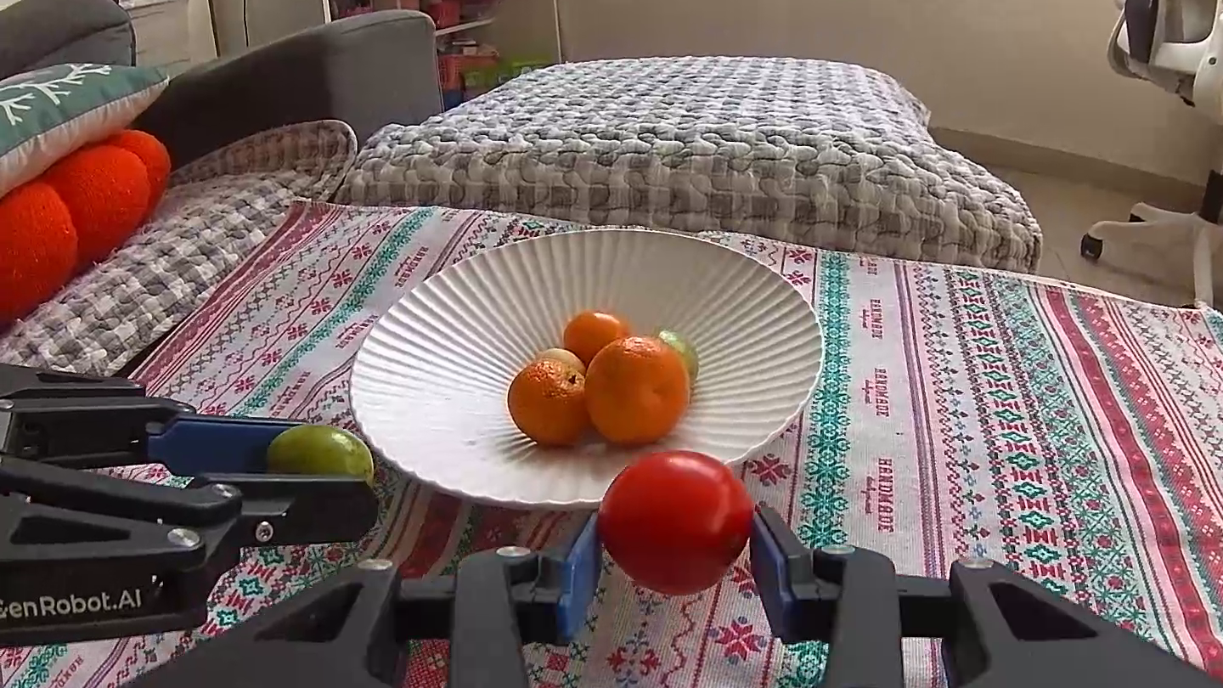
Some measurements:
Q: Suppose a laser rangefinder on the camera measures both. Which reflection returns sooner, the red tomato near <677, 514> or the mandarin near <634, 380>?
A: the red tomato
Q: To make the green fruit near <304, 449> bump the red tomato near <677, 514> by a sideways shove, should the shove go leftward or rightward, as the camera sees it?
A: rightward
Q: Between the green fruit near <304, 449> and the mandarin near <634, 380>, which would min() with key set to pixel x return, the mandarin near <634, 380> or the green fruit near <304, 449>?
A: the green fruit
